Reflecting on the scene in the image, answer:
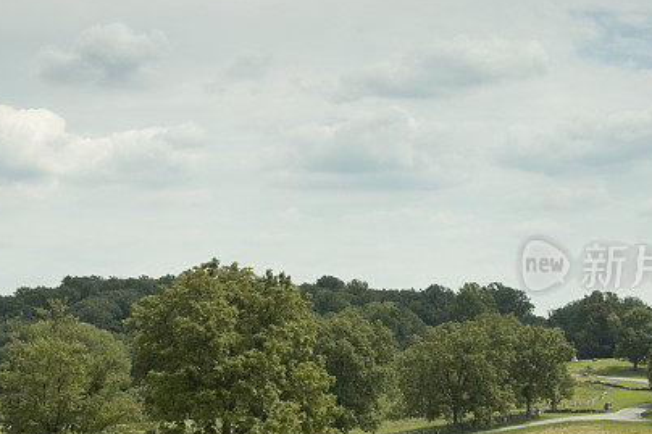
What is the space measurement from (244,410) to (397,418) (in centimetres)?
3299

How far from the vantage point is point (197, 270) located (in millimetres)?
36056

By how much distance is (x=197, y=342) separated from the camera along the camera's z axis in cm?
3371

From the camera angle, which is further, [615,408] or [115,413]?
[615,408]

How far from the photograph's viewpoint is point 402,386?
58.5 metres

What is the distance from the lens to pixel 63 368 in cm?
4030

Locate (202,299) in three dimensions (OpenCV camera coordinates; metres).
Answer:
(-4.81, 3.21, 34.38)

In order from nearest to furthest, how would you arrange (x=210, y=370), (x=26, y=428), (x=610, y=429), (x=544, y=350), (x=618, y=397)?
(x=210, y=370), (x=26, y=428), (x=610, y=429), (x=544, y=350), (x=618, y=397)

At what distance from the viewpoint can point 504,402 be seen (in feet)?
188

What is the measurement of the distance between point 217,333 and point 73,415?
11563 mm

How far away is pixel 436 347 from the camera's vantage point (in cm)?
5810

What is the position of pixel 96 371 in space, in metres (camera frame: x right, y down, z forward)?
(-11.18, 7.55, 42.35)

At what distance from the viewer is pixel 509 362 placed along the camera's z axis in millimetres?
61942

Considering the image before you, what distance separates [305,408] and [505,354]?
26.9m

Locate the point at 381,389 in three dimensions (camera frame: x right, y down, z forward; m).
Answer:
(3.30, 10.43, 53.99)

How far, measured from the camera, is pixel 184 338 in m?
33.3

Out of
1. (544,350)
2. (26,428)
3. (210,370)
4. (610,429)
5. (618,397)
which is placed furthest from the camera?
(618,397)

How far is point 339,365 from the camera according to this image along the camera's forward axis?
174 ft

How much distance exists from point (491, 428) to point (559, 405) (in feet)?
51.3

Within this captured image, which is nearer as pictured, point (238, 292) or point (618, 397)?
point (238, 292)

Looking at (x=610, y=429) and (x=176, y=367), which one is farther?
(x=610, y=429)

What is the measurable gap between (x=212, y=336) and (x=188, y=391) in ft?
7.56

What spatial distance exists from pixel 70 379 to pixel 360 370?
18856mm
